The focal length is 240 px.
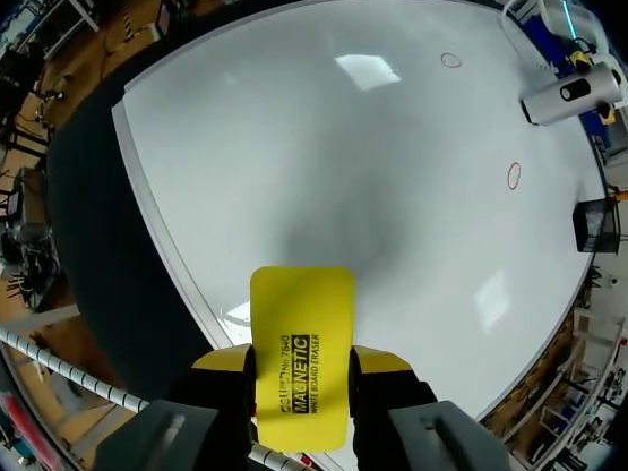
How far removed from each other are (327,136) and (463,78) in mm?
208

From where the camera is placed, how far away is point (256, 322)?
0.092 metres

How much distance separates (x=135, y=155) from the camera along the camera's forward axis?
0.560ft

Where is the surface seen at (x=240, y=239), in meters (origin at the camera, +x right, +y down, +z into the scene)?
(-0.056, 0.003, 0.176)

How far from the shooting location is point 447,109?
0.197 meters

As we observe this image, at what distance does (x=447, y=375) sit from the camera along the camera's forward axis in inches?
7.26

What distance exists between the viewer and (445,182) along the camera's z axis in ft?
0.628

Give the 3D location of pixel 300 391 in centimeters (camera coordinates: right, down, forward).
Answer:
(-0.5, 6.7, 8.7)

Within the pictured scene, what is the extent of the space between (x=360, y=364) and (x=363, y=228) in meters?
0.118

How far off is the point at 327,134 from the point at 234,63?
123mm

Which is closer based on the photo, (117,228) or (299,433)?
(299,433)

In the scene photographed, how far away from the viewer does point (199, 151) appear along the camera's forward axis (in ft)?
0.577

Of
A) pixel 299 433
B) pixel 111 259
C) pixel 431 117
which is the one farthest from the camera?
pixel 431 117

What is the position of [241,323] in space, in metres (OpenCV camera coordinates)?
(-0.057, 0.069, 0.173)

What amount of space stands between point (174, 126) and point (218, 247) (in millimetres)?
123

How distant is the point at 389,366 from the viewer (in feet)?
0.255

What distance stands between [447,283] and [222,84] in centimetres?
27.6

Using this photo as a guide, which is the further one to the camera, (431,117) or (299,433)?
(431,117)

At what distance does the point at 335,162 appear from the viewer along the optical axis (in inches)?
7.24

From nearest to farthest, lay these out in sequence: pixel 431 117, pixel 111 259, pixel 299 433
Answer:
pixel 299 433 → pixel 111 259 → pixel 431 117

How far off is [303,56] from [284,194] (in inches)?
5.80

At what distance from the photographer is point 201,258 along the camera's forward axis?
17.2 centimetres
